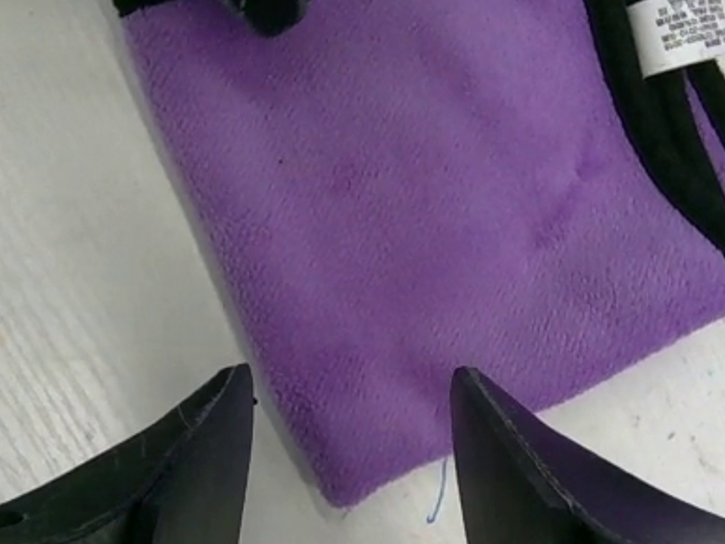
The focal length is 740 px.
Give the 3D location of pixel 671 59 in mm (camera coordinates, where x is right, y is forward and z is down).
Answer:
(86, 207, -59)

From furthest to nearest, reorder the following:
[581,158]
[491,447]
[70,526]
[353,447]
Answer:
[581,158] > [353,447] > [491,447] > [70,526]

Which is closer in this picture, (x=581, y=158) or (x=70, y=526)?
(x=70, y=526)

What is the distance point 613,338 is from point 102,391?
13.5cm

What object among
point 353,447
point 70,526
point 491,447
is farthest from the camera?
point 353,447

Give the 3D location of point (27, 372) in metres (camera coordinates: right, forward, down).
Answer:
(-0.086, 0.187, 0.026)

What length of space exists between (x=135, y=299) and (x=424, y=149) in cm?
8.6

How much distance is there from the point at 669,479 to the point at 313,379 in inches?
4.85

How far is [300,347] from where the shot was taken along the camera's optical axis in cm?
19.2

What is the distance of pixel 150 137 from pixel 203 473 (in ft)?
0.389

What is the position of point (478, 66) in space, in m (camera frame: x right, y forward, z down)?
(0.032, 0.202, -0.056)

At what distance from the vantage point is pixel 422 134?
199 millimetres

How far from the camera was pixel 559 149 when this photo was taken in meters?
0.210

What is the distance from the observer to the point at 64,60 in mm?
191

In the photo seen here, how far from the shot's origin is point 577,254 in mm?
204

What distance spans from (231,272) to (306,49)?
6.1 cm

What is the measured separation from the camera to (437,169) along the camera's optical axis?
0.657 feet

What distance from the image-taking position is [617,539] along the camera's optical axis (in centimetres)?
6.4

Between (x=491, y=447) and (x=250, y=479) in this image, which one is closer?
(x=491, y=447)

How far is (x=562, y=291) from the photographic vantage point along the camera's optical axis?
0.661 ft

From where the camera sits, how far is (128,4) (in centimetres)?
18.3

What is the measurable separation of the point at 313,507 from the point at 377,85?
4.58 inches

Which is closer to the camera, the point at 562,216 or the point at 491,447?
the point at 491,447
